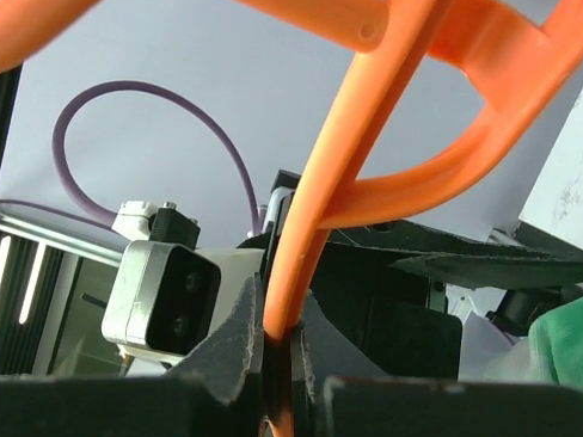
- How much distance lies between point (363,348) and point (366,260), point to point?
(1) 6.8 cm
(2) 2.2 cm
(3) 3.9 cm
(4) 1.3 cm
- 3
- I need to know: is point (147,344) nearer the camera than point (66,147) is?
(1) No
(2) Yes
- 2
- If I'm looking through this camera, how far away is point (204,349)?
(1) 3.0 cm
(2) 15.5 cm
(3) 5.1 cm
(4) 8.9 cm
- 4
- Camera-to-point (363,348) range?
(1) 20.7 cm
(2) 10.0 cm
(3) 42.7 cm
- 1
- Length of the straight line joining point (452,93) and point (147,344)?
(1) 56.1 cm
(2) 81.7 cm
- 2
